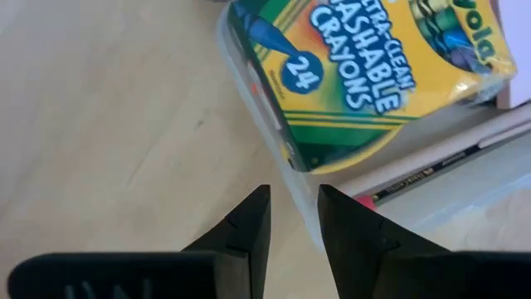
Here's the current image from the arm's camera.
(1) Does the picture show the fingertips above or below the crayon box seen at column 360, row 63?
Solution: below
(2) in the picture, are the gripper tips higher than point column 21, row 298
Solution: yes
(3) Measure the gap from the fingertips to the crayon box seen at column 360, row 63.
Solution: about 5.9cm
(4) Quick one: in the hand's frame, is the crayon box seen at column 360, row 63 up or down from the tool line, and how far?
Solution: 5.2cm up
